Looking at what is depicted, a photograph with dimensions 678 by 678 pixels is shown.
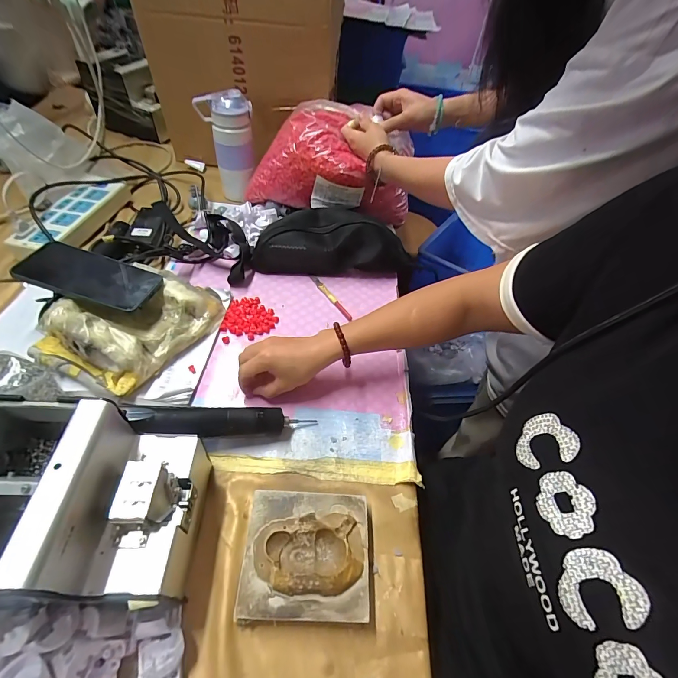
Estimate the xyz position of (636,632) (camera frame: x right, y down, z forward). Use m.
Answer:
(0.132, 0.130, 0.153)

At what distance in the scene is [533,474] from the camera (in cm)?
21.4

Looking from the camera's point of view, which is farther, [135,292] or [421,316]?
[135,292]

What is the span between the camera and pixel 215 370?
478mm

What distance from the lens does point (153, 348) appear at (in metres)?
0.46

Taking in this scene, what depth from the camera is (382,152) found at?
0.57 metres

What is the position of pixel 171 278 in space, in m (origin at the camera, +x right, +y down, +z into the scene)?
(-0.252, -0.091, 0.521)

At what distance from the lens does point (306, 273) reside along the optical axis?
619mm

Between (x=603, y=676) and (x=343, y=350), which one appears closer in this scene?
(x=603, y=676)

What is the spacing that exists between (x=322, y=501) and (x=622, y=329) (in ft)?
0.96

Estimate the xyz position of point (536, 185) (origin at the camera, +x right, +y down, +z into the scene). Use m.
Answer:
(0.199, -0.155, 0.350)

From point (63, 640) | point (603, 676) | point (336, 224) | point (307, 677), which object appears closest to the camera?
point (603, 676)

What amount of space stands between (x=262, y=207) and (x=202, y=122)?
258 millimetres

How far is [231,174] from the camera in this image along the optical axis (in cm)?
77.4

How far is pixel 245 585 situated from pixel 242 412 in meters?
0.17

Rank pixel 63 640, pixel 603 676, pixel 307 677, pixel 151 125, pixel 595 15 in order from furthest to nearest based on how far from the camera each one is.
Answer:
pixel 151 125 → pixel 595 15 → pixel 307 677 → pixel 63 640 → pixel 603 676

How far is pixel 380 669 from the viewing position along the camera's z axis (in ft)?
0.97

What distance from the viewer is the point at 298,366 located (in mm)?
414

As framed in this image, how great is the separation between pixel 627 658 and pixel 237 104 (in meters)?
0.93

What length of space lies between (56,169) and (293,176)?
0.54 m

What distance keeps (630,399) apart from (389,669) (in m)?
0.30

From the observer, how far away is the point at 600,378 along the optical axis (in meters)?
0.20

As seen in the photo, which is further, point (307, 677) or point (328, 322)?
point (328, 322)
